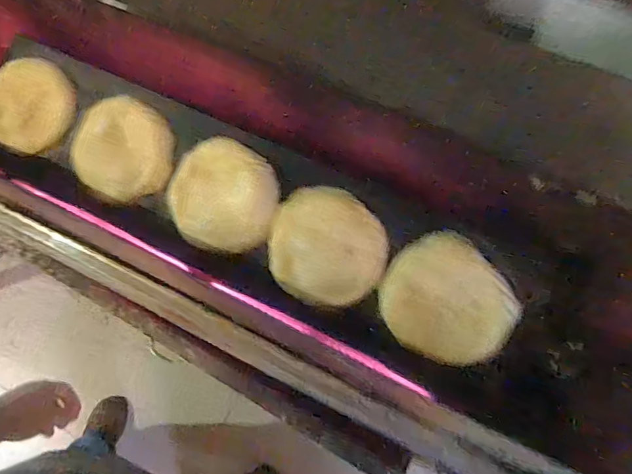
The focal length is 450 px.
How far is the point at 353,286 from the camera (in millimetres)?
544

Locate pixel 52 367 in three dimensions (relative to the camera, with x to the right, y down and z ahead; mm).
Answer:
(-755, 371, 1249)

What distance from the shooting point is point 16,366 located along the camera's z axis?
1.24 metres

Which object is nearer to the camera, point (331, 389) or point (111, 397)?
point (331, 389)

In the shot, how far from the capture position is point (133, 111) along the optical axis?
554 millimetres

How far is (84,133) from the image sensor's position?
56.8cm

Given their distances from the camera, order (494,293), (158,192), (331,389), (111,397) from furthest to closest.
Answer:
(111,397)
(331,389)
(158,192)
(494,293)

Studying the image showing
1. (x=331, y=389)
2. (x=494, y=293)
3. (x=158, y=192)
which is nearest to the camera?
(x=494, y=293)

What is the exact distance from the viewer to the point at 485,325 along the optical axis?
1.714 ft

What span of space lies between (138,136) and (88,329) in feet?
3.05

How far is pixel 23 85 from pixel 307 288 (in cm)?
47.1

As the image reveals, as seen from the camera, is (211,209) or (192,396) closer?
(211,209)

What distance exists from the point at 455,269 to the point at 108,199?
0.45 meters

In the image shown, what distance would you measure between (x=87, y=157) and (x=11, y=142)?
12.8cm

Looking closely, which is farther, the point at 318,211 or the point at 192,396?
the point at 192,396

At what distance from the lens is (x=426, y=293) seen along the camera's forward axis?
53.1 centimetres

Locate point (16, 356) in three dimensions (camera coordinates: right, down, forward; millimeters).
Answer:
(-863, 343, 1245)

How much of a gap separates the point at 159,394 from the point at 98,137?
0.91m

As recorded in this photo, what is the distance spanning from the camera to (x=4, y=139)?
58.2 cm

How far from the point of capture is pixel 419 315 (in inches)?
20.93

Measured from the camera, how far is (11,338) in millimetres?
1248

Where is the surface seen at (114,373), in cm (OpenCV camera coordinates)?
(-56.9, 38.1, 125.2)

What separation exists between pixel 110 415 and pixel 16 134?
33.92 inches
